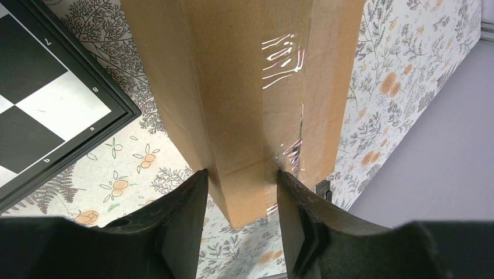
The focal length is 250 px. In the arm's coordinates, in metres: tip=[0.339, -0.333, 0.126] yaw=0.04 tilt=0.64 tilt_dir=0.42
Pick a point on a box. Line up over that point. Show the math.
Box: pixel (247, 60)
Where the gripper would land: (244, 173)
Offset right in the image ≈ -0.006 m
Offset up in the image ≈ 0.072 m
Image right, in the arm's axes = (cos(yaw), sin(yaw)) = (cos(0.04), sin(0.04)) = (0.999, 0.040)
Image up, in the arm's axes = (-sin(yaw), cos(yaw)) = (-0.040, 0.999)
Move = offset right * image right + offset up * image up = -0.006 * (0.999, 0.040) + 0.072 * (-0.040, 0.999) = (-0.009, 0.072) m
Target = tip + move = (0.339, -0.333) + (-0.009, 0.072) = (0.330, -0.261) m
Length of the move = sqrt((-0.009)^2 + 0.072^2) = 0.073 m
Lined up before the move (within 0.02 m)? 0.073 >= 0.02, so no
